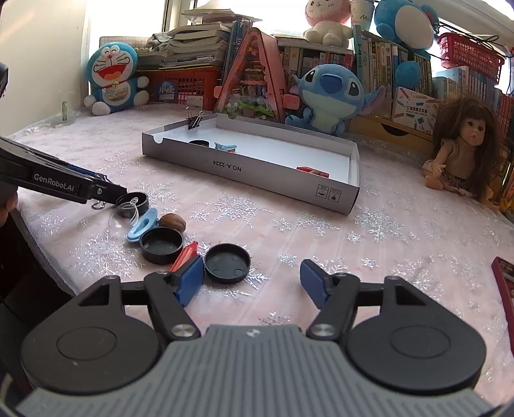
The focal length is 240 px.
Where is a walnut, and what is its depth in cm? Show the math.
Location: (172, 222)
Endpoints: (160, 217), (186, 226)
Size in pixels = sqrt((186 - 160)**2 + (226 - 217)**2) = 28 px
Real size ~ 2.3 cm
Depth = focal length * real size / size in pixels = 240 * 2.3 / 28 = 19.7 cm
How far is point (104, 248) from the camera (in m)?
0.164
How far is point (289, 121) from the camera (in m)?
0.497
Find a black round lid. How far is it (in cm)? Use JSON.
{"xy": [227, 262], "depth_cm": 17.0}
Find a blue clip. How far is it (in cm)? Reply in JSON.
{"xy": [141, 226], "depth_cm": 18.3}
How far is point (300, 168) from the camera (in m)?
0.328
